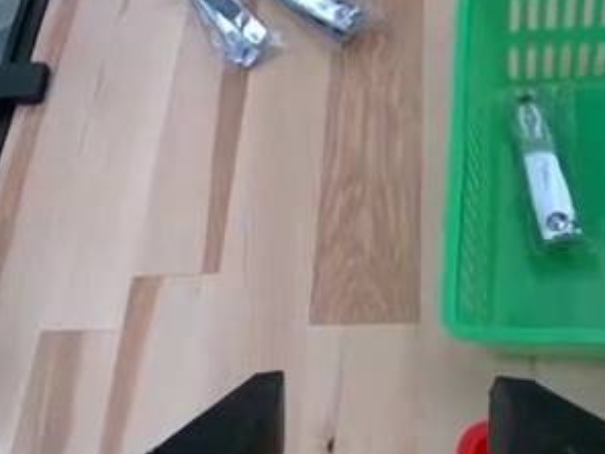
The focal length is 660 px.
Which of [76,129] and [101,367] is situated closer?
[101,367]

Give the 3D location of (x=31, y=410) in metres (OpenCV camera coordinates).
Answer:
(-0.121, 0.082, 0.293)

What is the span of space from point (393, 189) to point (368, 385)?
0.089 metres

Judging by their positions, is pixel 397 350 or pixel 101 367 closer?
pixel 397 350

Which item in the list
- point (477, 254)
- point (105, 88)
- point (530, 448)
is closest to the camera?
point (530, 448)

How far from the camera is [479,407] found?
24.1 cm

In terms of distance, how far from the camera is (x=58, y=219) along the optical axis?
0.342 m

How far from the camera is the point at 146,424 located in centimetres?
27.4

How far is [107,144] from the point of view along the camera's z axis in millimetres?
358

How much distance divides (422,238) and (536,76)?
8.8 cm

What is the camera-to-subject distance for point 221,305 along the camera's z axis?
0.292 m

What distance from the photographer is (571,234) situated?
0.809 ft

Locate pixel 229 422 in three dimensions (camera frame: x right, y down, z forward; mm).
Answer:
(-9, 25, 83)

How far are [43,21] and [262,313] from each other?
25.4 cm

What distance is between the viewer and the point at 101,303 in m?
0.310

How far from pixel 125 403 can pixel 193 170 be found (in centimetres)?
11.7

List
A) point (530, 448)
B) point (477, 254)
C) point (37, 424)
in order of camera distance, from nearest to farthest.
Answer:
point (530, 448) → point (477, 254) → point (37, 424)

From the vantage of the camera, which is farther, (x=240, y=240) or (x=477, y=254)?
(x=240, y=240)

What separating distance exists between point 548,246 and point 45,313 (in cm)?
22.9

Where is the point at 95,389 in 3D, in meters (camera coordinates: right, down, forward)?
(-0.091, 0.072, 0.289)

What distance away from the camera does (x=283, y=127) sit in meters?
0.330

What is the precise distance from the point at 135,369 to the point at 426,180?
0.498 feet

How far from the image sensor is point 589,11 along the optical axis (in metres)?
0.266
